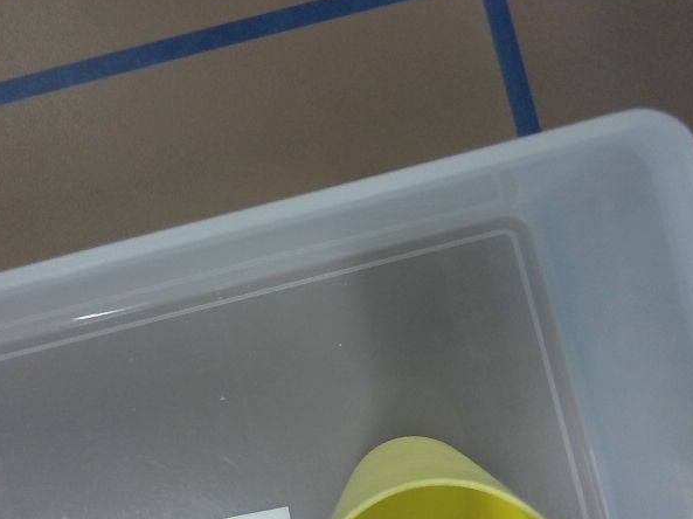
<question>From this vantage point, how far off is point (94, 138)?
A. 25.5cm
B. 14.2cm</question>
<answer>A</answer>
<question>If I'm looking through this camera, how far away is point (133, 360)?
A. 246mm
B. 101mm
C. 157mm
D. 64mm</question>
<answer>A</answer>
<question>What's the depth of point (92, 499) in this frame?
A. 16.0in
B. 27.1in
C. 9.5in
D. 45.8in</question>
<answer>C</answer>
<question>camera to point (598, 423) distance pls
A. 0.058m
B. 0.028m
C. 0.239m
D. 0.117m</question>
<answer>C</answer>
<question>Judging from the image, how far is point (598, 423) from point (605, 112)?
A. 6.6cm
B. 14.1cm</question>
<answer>B</answer>
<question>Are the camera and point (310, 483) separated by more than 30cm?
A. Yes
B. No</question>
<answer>B</answer>
